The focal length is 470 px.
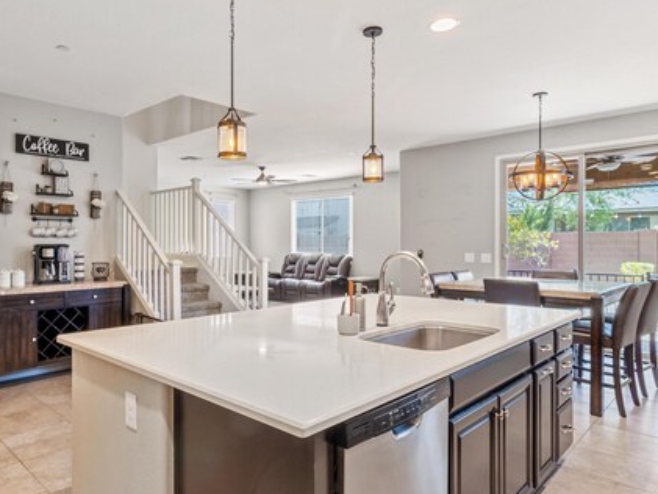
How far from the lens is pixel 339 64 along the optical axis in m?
3.88

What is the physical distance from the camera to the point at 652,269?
5.69 meters

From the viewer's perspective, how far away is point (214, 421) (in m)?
1.37

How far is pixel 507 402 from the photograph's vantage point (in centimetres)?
210

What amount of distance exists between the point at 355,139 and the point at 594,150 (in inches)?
111

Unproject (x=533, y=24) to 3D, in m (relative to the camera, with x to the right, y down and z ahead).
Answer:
(1.31, -1.46, 3.35)

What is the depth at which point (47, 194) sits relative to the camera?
4.57 m

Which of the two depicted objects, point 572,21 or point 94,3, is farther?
point 572,21

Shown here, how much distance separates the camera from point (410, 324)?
2474 millimetres

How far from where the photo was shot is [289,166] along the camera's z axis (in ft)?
28.8

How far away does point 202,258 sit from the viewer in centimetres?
551

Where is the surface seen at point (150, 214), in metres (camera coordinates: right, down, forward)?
(-2.30, -0.41, 5.79)

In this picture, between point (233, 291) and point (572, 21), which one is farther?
point (233, 291)

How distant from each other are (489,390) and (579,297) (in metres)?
2.32

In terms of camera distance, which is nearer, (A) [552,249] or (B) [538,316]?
(B) [538,316]

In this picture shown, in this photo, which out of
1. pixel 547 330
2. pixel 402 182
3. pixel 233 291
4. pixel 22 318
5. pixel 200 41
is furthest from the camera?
pixel 402 182

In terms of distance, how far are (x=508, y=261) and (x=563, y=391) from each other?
13.0 ft

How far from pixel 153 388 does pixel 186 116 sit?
457 cm

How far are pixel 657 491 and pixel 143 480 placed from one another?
2.65 meters

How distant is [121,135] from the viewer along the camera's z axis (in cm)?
526

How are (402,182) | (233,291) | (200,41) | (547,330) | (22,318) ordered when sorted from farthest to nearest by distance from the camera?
(402,182) → (233,291) → (22,318) → (200,41) → (547,330)

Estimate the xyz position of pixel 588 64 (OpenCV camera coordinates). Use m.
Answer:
(2.04, -1.46, 4.15)

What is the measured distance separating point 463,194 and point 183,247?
390 centimetres
